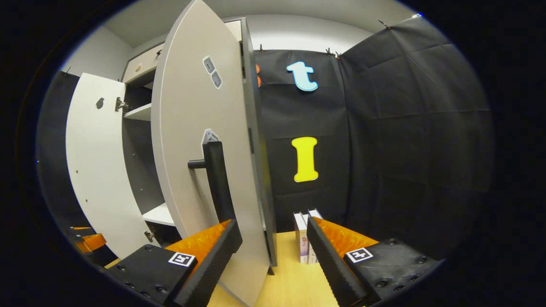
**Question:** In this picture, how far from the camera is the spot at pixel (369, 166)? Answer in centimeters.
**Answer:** Around 84.5 cm.

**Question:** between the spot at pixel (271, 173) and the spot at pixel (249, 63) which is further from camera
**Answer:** The spot at pixel (271, 173).

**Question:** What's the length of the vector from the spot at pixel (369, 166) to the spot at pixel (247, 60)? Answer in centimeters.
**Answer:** Around 92.8 cm.

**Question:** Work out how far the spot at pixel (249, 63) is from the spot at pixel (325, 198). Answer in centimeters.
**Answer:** Around 102.8 cm.

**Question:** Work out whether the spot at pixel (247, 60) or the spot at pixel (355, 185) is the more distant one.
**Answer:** The spot at pixel (355, 185).

